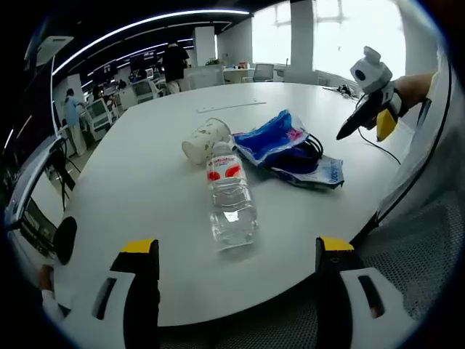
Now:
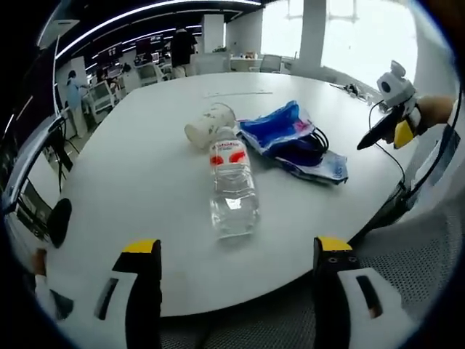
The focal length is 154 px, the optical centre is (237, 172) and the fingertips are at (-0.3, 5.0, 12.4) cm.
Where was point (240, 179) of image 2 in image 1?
[237, 193]
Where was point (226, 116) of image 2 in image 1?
[220, 131]
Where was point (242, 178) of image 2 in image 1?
[238, 191]
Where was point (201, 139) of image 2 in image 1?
[198, 155]
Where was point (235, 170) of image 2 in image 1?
[231, 184]
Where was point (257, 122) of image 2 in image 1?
[250, 135]
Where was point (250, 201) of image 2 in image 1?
[248, 212]
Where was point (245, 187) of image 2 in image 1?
[242, 200]
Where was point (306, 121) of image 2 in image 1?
[300, 129]
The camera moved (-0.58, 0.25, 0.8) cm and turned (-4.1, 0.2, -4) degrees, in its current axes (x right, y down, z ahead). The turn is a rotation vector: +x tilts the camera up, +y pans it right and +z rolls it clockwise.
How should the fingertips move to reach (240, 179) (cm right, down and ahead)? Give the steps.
Same point in image 1: (237, 193)
Lens distortion: small
Corrected for the turn = (237, 193) rotated by (4.1, -0.2, 4) degrees = (235, 182)
Shift in x = 235 - 240 = -5 px, too small to triangulate
Depth by eye ≈ 16.8 cm
Right of the camera = (x - centre x) × depth / focal length = (240 - 237) × 16.8 / 154 = 0.3 cm
Down from the camera = (y - centre y) × depth / focal length = (179 - 172) × 16.8 / 154 = 0.8 cm
From the fingertips = (right, down, depth) - fingertips = (0.3, 0.8, 16.8) - (-0.3, 5.0, 12.4) = (0.6, -4.2, 4.4) cm
Between the fingers? no
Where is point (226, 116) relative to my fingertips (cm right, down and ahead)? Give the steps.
Same point in image 1: (220, 131)
Lens distortion: small
Corrected for the turn = (220, 131) rotated by (4.1, -0.2, 4) degrees = (222, 118)
Shift in x = 222 - 226 = -4 px, too small to triangulate
Depth by eye ≈ 26.4 cm
Right of the camera ≈ -2.0 cm
Down from the camera ≈ -10.1 cm
From the fingertips = (right, down, depth) - fingertips = (-2.0, -10.1, 26.4) - (-0.3, 5.0, 12.4) = (-1.7, -15.1, 14.0) cm
Between the fingers? no
